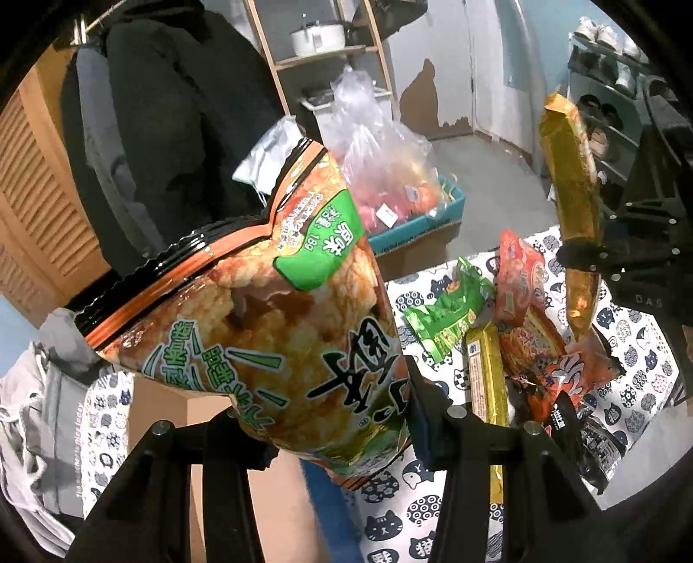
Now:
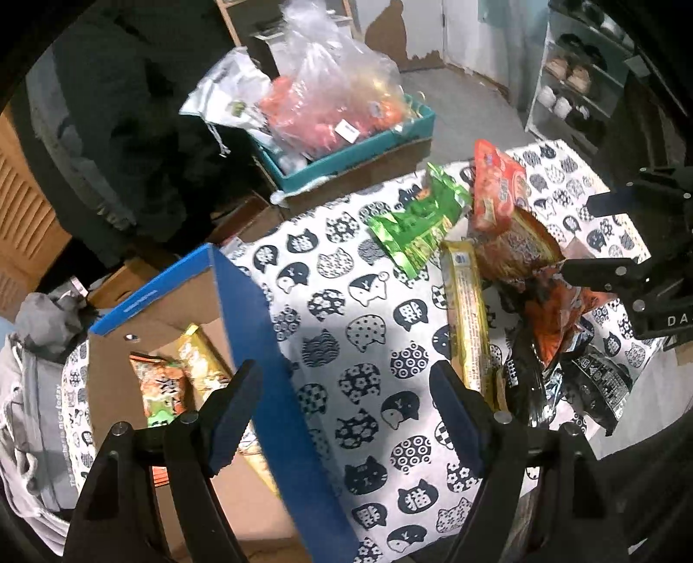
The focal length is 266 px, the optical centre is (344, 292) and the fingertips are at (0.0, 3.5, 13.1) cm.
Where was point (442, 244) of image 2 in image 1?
[466, 332]
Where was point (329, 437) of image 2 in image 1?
[356, 492]
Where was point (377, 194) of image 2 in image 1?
[412, 284]
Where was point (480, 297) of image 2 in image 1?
[492, 382]
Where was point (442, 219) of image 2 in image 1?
[468, 313]
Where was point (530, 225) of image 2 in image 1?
[540, 322]
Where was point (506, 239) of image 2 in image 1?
[517, 334]
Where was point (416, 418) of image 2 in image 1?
[432, 480]
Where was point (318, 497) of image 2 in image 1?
[342, 543]
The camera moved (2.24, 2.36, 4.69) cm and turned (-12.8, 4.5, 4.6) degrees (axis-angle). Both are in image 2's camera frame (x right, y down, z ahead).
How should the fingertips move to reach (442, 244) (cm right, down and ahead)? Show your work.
Match in image 1: (466, 332)
Lens distortion: too large to triangulate
Estimated depth: about 29.3 cm
Right of the camera: about 11.4 cm
Down from the camera: about -5.6 cm
Offset = (right, down, depth) - fingertips = (11.4, -5.6, 29.3) - (0.0, 3.5, 13.1) = (11.4, -9.1, 16.2) cm
Between the fingers? no
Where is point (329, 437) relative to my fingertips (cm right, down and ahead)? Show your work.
Match in image 1: (356, 492)
Lens distortion: too large to triangulate
Estimated depth: about 22.3 cm
Right of the camera: about -1.4 cm
Down from the camera: about 13.6 cm
Offset = (right, down, depth) - fingertips = (-1.4, 13.6, 22.3) - (0.0, 3.5, 13.1) = (-1.4, 10.1, 9.2) cm
Between the fingers? no
